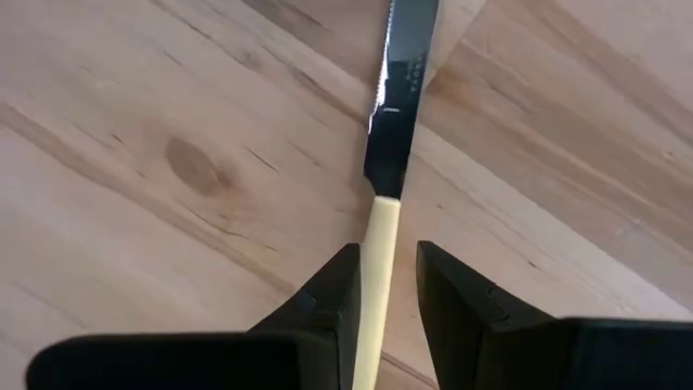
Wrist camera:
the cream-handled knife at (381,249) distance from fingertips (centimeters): 2.4
